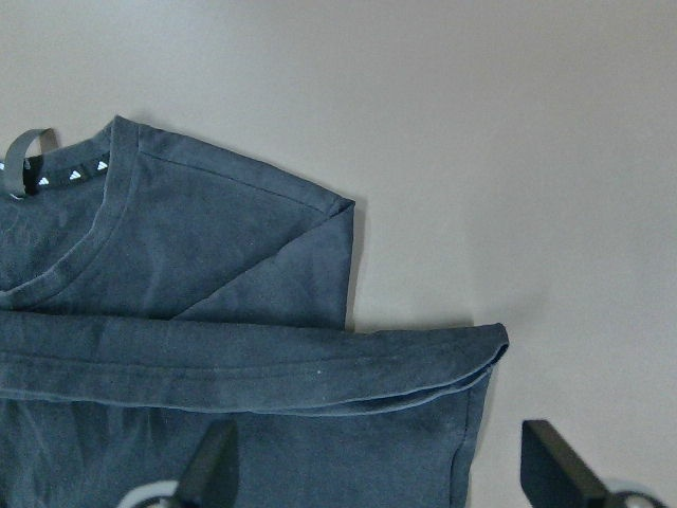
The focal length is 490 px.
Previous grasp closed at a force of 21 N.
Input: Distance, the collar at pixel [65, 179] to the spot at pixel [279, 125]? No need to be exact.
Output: Approximately 5 inches.
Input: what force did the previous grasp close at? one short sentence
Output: The previous grasp closed at 21 N.
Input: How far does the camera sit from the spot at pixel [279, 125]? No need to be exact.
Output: Approximately 12 inches.
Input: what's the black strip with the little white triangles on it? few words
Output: tape inside the neckline
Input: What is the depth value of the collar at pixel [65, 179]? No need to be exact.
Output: Approximately 12 inches.
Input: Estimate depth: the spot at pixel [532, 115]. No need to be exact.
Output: Approximately 11 inches.
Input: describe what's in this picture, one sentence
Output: A dark blue-grey shirt lies partly folded on a plain light surface, with dark gripper fingers showing along the bottom edge.
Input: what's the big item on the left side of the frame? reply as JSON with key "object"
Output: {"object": "folded shirt"}
